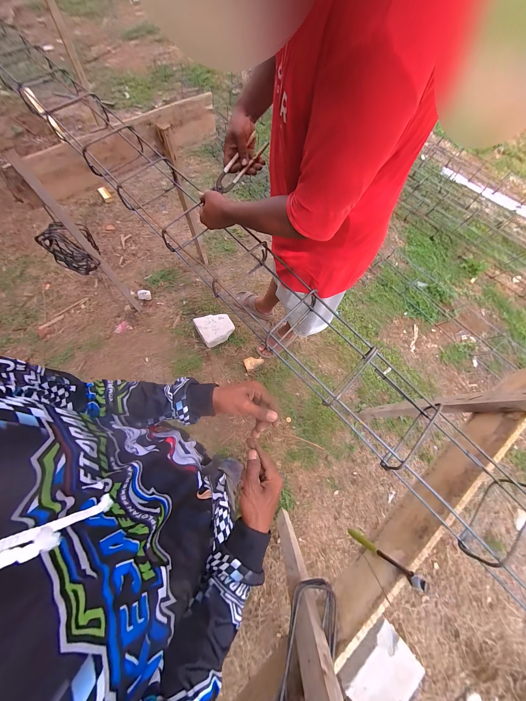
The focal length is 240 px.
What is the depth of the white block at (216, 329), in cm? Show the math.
Edge pixels: (199, 335), (231, 320)
True span ≈ 22.3 cm
Span in the image = sqrt((231 - 199)^2 + (335 - 320)^2) = 35 px
Depth = focal length * true span / span in the image = 240 * 22.3 / 35 = 152.9 cm
